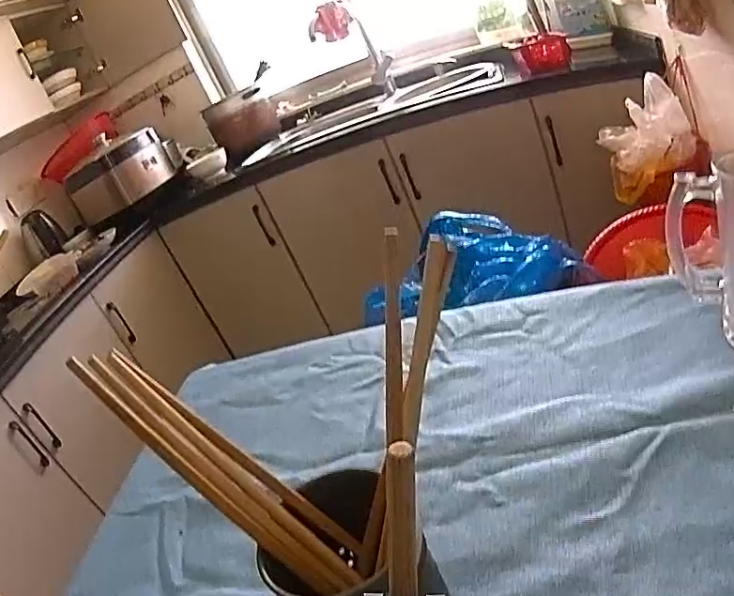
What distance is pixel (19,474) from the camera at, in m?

approximately 0.983m

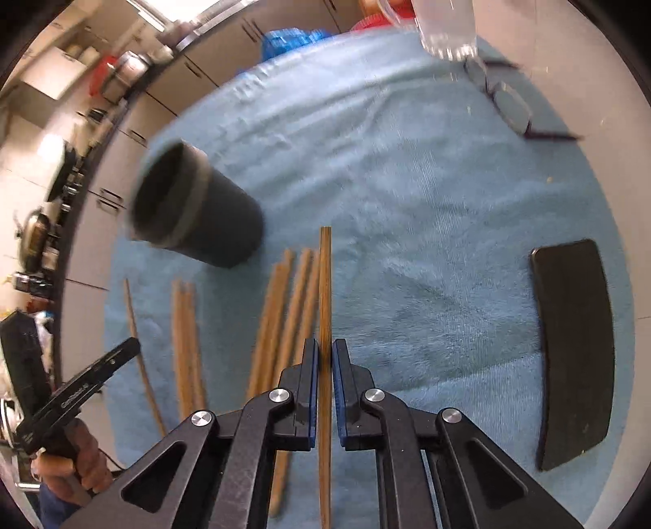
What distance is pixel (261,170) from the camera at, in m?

approximately 0.237m

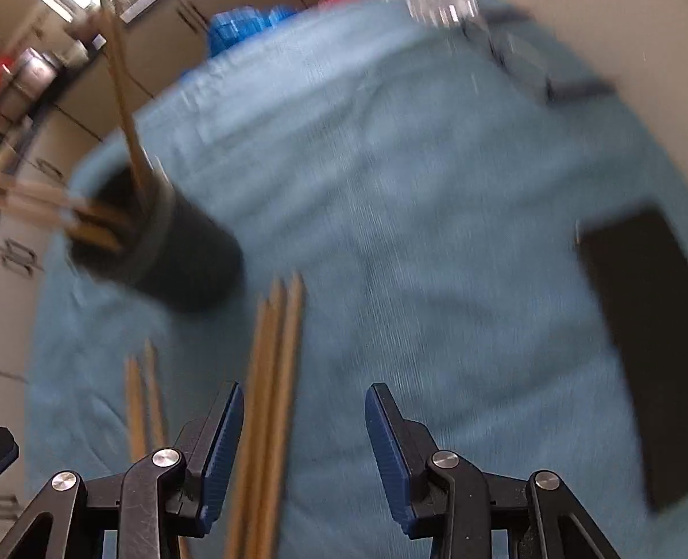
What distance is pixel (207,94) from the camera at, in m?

approximately 0.371m

